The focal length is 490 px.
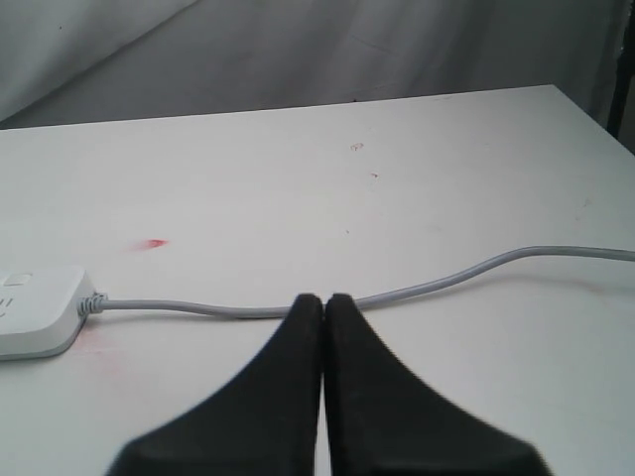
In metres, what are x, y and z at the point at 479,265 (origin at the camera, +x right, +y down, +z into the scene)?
(0.125, 0.037, 0.375)

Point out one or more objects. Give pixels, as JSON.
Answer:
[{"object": "cord", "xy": [437, 283]}]

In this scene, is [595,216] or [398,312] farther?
[595,216]

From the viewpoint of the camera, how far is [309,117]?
642 millimetres

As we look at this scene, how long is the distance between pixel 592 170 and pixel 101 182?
1.677 feet

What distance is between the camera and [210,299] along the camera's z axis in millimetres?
379

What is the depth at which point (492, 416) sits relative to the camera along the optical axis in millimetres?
284

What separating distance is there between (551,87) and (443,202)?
32.6 centimetres

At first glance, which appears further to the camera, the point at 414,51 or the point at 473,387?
the point at 414,51

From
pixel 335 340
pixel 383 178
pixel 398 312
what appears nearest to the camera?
pixel 335 340

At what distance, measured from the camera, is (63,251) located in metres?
0.441

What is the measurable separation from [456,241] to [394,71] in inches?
23.19

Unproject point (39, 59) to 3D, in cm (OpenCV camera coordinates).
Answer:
(-48.7, -27.8, 86.8)

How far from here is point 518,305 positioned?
0.352 meters

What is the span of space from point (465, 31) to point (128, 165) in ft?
2.107

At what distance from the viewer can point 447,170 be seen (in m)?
0.509

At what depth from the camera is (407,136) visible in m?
0.578

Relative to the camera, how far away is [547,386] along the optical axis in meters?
0.299
